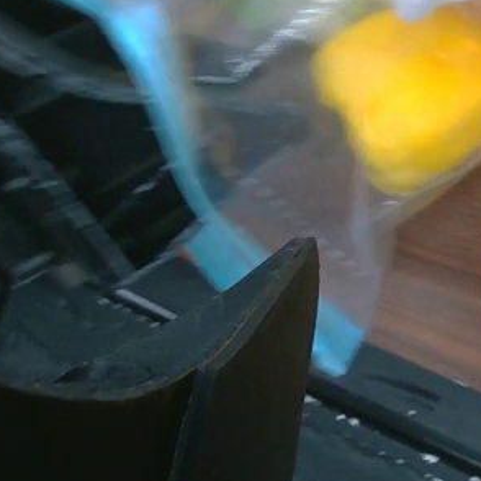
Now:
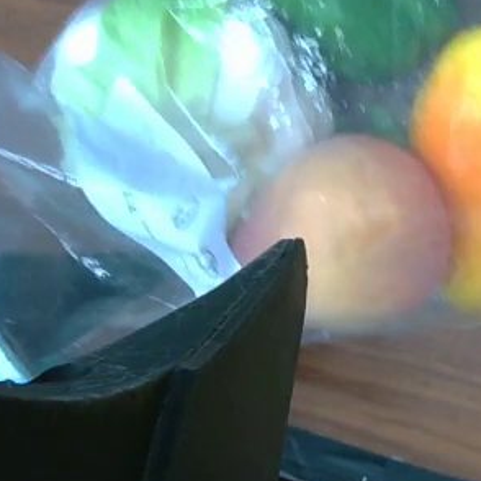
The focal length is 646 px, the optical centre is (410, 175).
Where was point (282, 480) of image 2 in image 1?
[327, 395]
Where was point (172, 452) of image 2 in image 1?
on the gripper
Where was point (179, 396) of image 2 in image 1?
on the gripper
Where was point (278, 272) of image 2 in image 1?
on the gripper
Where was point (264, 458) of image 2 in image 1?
on the gripper
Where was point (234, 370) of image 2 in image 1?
on the gripper
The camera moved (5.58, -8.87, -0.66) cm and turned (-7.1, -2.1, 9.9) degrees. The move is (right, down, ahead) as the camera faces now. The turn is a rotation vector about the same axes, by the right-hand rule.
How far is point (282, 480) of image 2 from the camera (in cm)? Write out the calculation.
Same point in image 1: (327, 395)
Lens distortion: small
Corrected for the turn = (327, 395) rotated by (7.1, 2.1, -9.9) degrees = (384, 317)
Parallax in y = 317 - 480 = -163 px
Pixels from centre = 317 - 175 = 142 px
Depth = (focal length * move down - pixels from centre * move ahead) / parallax = (646 * (-8.87) - 142 * (-0.66)) / (-163) = (-5730.02 - (-93.72)) / (-163) = -5636.3 / (-163) = 34.6 cm
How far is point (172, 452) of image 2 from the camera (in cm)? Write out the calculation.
Same point in image 1: it moves with the camera, so can't triangulate
Depth ≈ 7.0 cm
